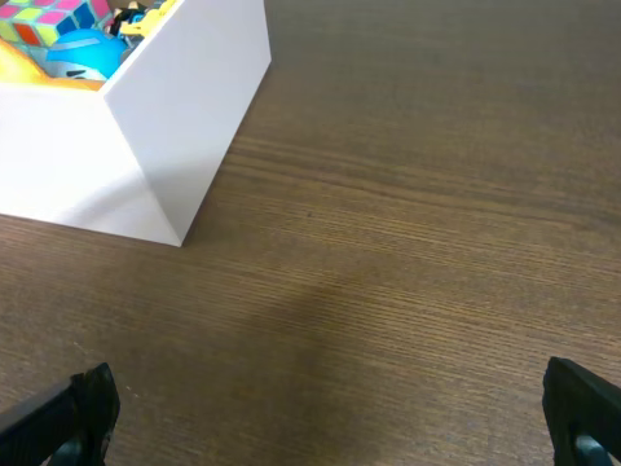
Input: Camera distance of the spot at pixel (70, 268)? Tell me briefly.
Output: Somewhere near 24.3 cm.
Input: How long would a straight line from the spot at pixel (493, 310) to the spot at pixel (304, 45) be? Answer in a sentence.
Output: The distance is about 26.9 cm.
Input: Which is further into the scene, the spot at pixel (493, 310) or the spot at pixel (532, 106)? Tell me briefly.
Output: Farther: the spot at pixel (532, 106)
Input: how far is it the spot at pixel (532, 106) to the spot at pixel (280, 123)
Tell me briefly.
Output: Just about 18.4 cm.
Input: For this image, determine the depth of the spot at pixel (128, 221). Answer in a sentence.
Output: The camera is 23.7 cm from the spot at pixel (128, 221).
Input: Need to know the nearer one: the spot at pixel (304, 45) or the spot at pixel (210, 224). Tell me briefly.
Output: The spot at pixel (210, 224), by the look of it.
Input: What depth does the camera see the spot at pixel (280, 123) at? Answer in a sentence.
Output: The depth is 30.5 cm.
